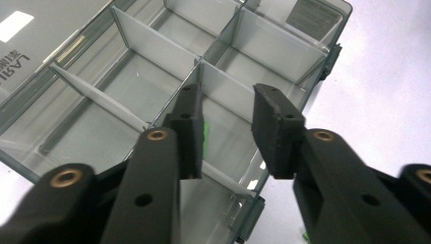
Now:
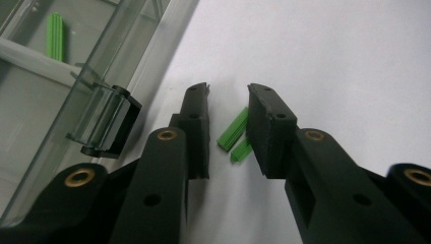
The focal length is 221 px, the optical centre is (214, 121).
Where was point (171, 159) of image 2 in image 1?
on the gripper
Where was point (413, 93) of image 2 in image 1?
out of view
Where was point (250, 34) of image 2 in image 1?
hidden
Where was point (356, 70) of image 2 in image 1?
hidden
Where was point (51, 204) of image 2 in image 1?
on the gripper
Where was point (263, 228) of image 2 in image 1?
out of view
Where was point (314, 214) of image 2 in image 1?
on the gripper
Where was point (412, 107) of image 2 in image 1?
out of view
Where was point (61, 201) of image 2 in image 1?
on the gripper
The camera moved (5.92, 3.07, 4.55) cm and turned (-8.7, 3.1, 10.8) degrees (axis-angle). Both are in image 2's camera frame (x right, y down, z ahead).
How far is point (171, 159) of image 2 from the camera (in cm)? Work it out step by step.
Match in image 1: it moves with the camera, so can't triangulate
Estimated depth ≈ 6.2 cm
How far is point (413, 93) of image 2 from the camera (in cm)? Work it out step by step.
Match in image 1: out of view, so can't triangulate
Estimated depth ≈ 13.0 cm
